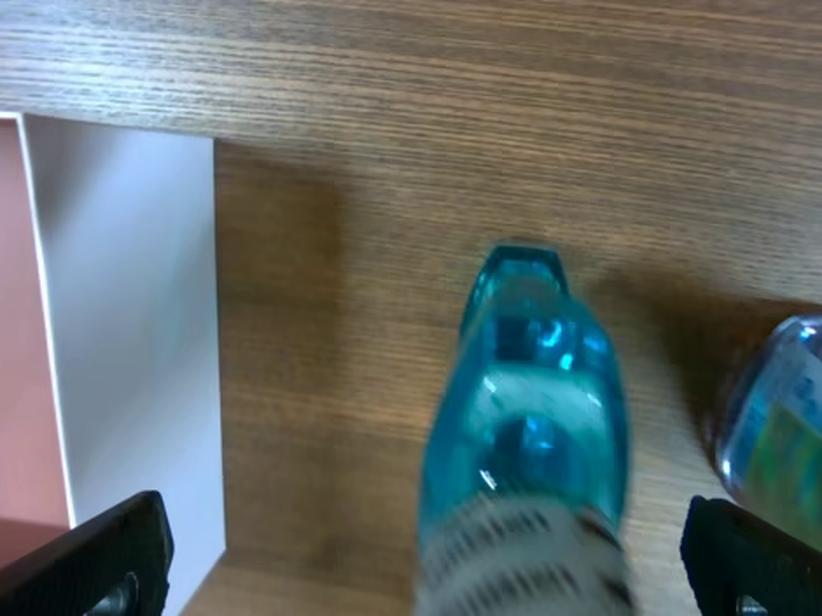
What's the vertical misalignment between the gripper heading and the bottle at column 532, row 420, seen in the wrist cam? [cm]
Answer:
1.8 cm up.
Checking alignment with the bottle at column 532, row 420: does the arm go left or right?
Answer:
Right.
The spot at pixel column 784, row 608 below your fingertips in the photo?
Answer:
Yes.
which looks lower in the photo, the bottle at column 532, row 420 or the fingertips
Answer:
The fingertips.
